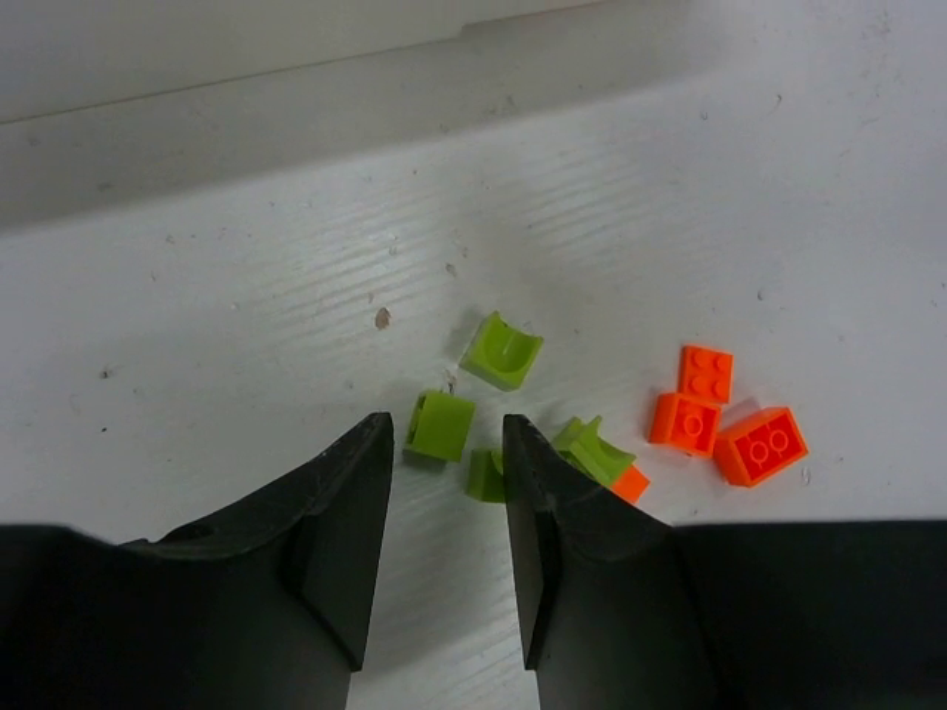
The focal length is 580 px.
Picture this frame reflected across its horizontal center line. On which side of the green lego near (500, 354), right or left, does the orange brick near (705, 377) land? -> right
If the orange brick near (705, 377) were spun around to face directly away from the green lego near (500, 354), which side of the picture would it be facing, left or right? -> right
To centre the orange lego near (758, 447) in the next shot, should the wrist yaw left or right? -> right
